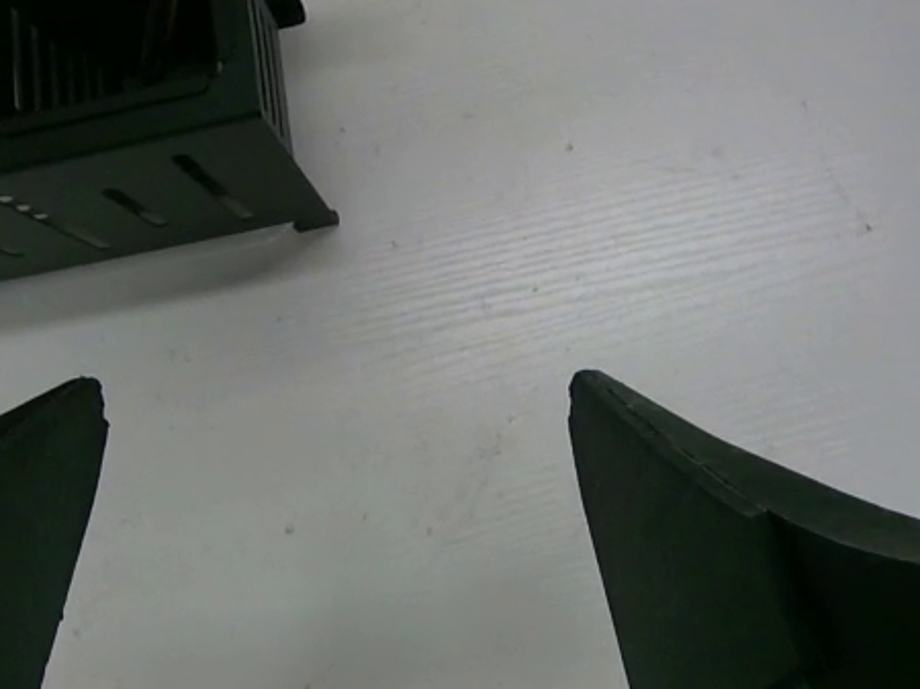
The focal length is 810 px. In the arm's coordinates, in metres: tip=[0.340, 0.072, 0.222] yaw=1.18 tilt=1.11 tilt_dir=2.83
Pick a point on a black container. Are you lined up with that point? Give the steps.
Black container: at (66, 164)
Going straight down, the gripper lands at: (429, 438)
Gap right in the image ≈ -0.097 m
Gap up in the image ≈ 0.077 m
Image right, in the arm's axes = (cos(yaw), sin(yaw)) = (cos(1.18), sin(1.18)) = (0.381, 0.925)
Image up, in the arm's axes = (-sin(yaw), cos(yaw)) = (-0.925, 0.381)
Move = gap right × image right + gap up × image up = -0.097 × (0.381, 0.925) + 0.077 × (-0.925, 0.381) = (-0.108, -0.060) m
Goal = tip + move = (0.340, 0.072) + (-0.108, -0.060) = (0.232, 0.012) m
Distance to move = √((-0.108)² + (-0.060)²) = 0.124 m
Lined up (within 0.02 m)? 0.124 ≥ 0.02, so no
